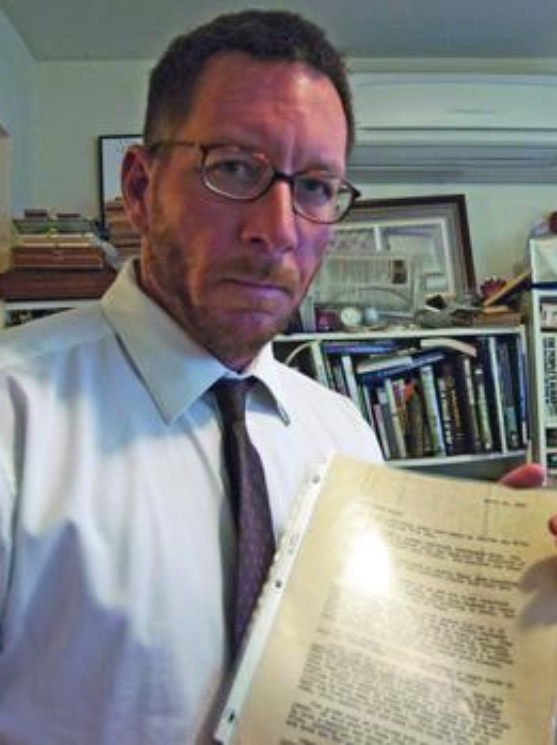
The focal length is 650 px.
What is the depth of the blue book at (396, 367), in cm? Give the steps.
Endpoints: (356, 378), (444, 351)
Physical size: about 26.2 cm
Apparent size = sqrt((444 - 356)^2 + (378 - 351)^2) = 92 px
Distance = focal length * physical size / apparent size = 650 * 26.2 / 92 = 185.1 cm
